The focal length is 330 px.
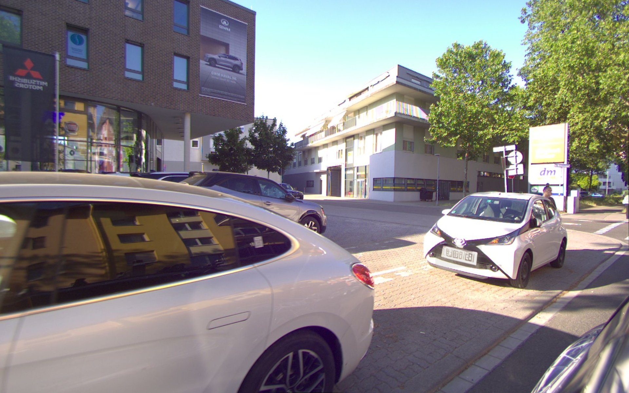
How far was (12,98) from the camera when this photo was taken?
11543 mm

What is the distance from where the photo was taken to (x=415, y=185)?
3544 centimetres

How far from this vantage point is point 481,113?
2978cm

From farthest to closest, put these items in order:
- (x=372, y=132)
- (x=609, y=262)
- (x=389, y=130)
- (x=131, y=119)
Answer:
(x=372, y=132) → (x=389, y=130) → (x=131, y=119) → (x=609, y=262)

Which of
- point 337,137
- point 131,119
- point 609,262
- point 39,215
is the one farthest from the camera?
point 337,137

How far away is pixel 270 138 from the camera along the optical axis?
27101 mm

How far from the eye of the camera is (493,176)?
4804 centimetres

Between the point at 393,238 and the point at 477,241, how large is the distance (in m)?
4.00

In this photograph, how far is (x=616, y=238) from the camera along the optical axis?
1059 cm

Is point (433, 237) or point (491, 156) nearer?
point (433, 237)

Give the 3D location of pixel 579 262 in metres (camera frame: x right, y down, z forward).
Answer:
(5.81, 1.44, 7.02)

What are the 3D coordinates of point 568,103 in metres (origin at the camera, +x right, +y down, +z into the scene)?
(21.51, -7.15, 27.05)

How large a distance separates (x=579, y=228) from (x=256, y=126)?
22.0m

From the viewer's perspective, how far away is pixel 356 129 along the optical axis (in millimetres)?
39066

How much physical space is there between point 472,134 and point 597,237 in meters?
21.1

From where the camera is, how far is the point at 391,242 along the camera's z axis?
8443mm

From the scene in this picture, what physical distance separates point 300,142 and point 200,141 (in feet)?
58.1

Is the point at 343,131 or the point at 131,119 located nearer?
the point at 131,119

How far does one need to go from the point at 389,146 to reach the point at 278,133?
43.4ft

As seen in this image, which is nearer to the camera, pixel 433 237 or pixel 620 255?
pixel 433 237

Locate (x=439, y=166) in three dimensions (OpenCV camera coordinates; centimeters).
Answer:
(1536, -294, 3855)

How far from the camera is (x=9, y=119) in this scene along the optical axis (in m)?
11.5

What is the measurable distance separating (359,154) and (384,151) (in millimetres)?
6097
